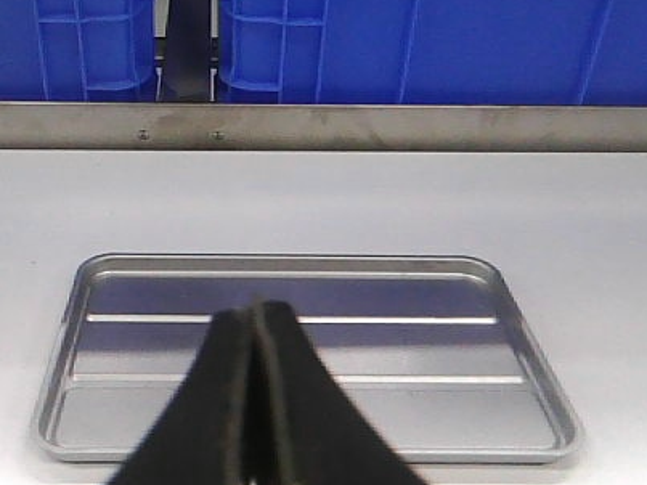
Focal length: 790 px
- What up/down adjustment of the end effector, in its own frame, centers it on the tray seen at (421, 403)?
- 0.166 m down
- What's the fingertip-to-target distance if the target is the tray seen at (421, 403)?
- 0.274 m
